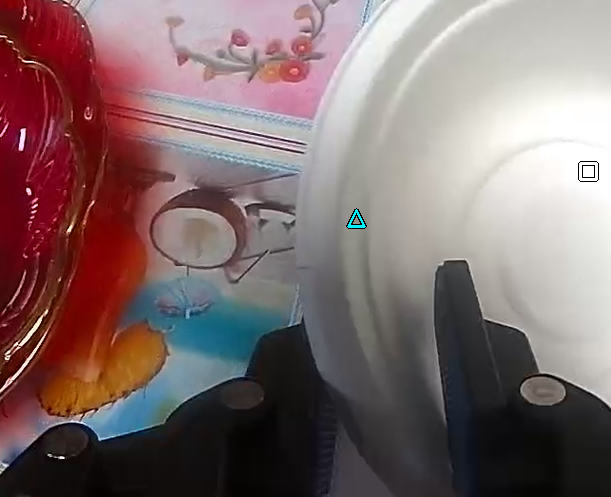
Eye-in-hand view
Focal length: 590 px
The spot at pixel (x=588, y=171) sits 134 millimetres from the camera.
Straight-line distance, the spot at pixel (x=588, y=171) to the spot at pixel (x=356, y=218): 74 millimetres.
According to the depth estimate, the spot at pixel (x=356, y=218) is 96 millimetres from the camera.
